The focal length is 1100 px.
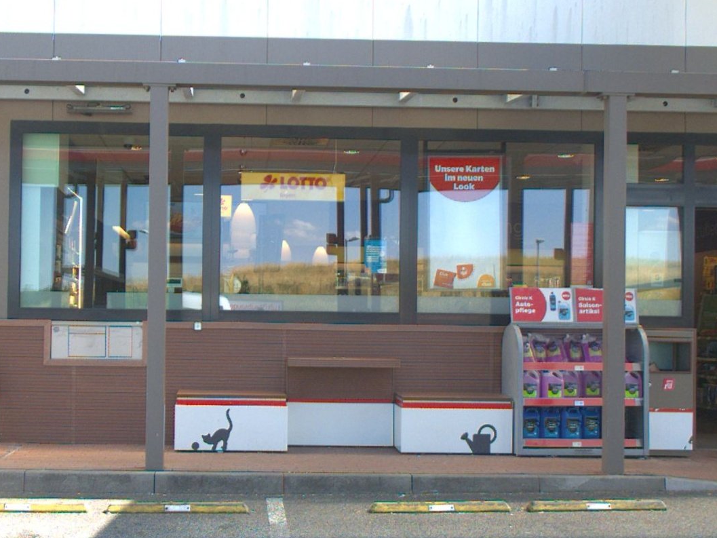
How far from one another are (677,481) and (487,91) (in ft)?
10.8

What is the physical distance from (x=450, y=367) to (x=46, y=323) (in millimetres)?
3770

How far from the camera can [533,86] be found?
8950 millimetres

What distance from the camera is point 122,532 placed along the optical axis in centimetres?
709

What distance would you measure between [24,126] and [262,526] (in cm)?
473

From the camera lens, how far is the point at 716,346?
49.1 ft

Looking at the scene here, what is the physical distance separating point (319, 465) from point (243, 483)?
79 cm

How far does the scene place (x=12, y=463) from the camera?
28.1 ft

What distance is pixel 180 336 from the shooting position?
10.1 m

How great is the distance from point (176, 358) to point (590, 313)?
3826 mm

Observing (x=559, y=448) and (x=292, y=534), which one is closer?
(x=292, y=534)

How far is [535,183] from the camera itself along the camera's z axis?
15.7 meters

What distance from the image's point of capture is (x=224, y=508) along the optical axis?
765cm

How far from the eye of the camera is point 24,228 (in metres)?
10.0

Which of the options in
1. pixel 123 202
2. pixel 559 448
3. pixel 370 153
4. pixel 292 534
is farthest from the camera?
pixel 123 202

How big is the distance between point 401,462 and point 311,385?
1372 millimetres

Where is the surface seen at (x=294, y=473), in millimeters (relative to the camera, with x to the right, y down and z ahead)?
(-502, 1508, 8441)

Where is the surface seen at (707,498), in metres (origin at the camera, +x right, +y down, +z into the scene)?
(2.60, 1.64, 8.38)

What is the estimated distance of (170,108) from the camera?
8.63m

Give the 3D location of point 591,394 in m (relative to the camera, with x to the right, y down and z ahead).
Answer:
(2.12, 1.10, 10.22)

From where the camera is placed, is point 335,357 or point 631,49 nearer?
point 335,357

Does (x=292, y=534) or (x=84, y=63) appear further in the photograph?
(x=84, y=63)

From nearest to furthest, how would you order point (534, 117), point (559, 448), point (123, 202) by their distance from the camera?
point (559, 448) → point (534, 117) → point (123, 202)
